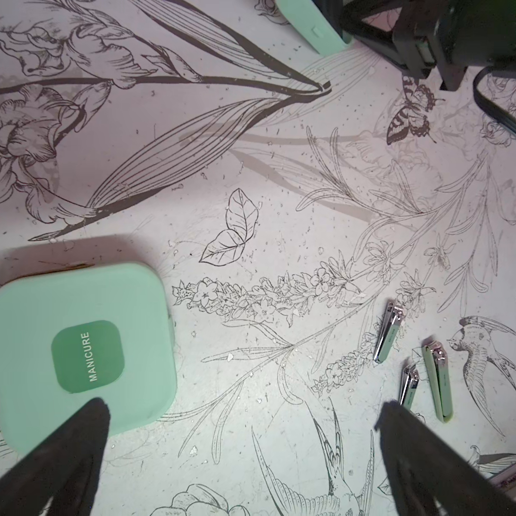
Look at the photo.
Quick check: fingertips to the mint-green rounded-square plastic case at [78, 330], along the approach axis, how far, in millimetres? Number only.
83
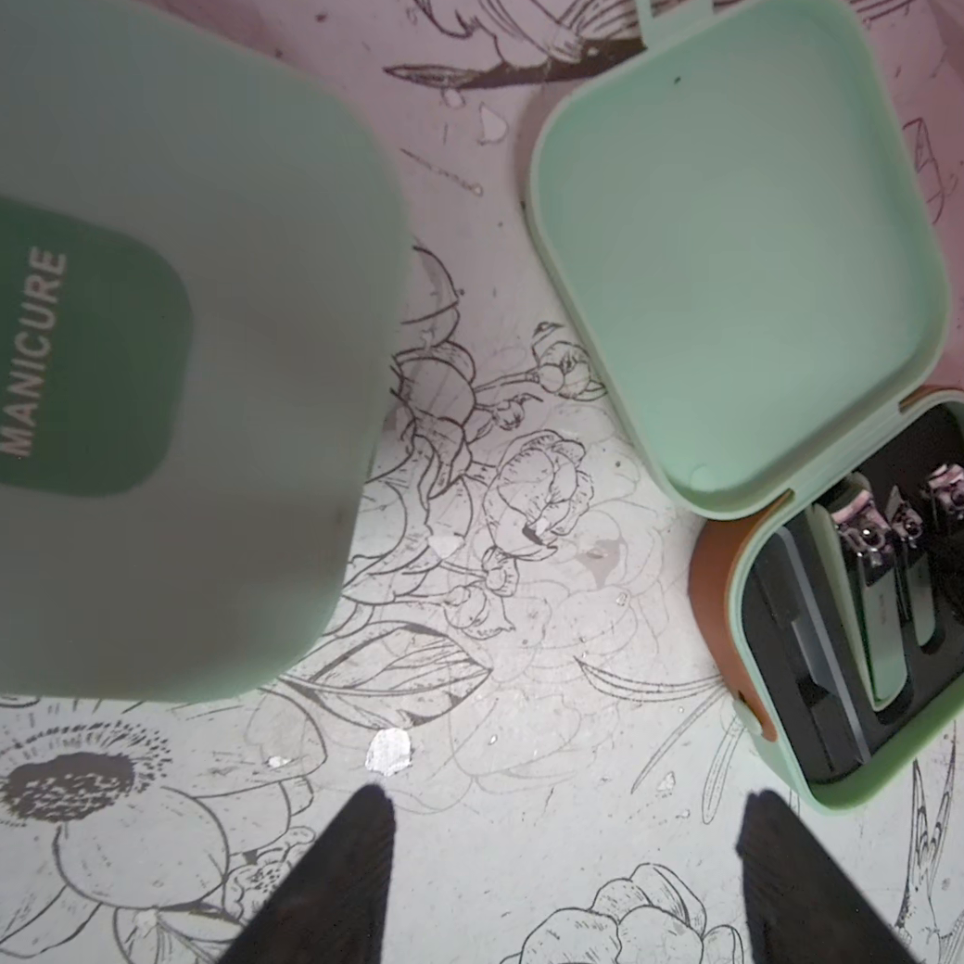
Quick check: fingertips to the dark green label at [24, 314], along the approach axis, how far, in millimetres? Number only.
33
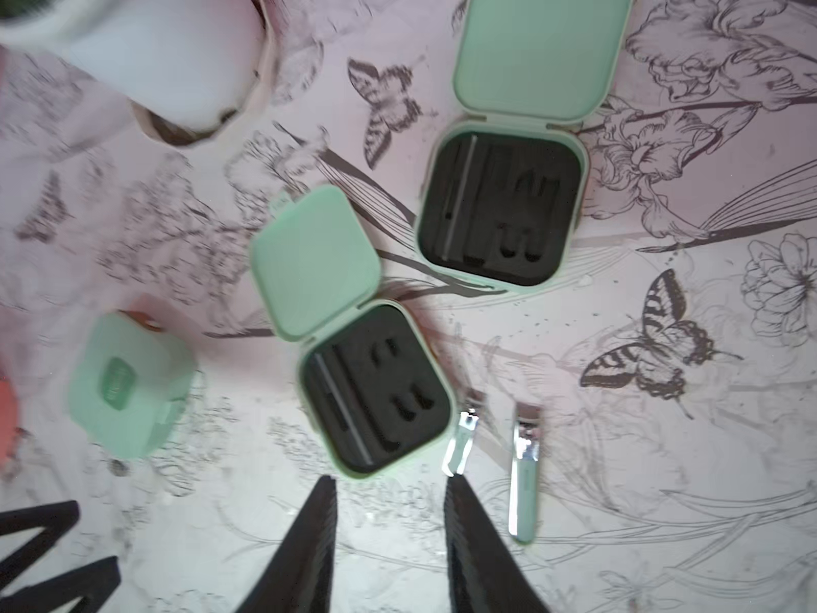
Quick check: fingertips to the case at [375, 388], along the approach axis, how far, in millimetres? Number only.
145
